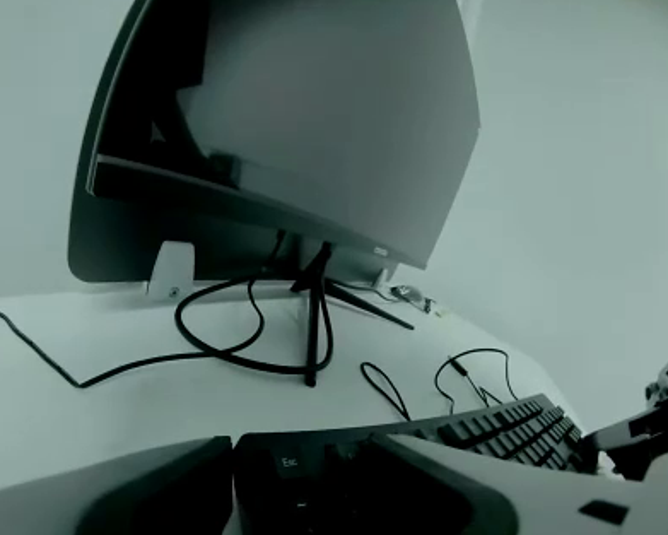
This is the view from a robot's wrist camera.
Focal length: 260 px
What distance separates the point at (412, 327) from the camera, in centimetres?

Roughly 47.1 cm.

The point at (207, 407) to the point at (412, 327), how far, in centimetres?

41.1 cm

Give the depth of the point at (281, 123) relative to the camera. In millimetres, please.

Depth: 150 mm.

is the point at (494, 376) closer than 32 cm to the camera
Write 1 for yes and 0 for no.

0

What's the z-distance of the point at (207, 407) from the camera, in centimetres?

It's 12.7 cm away.

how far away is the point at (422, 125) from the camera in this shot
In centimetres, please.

I'd estimate 31.0 cm.

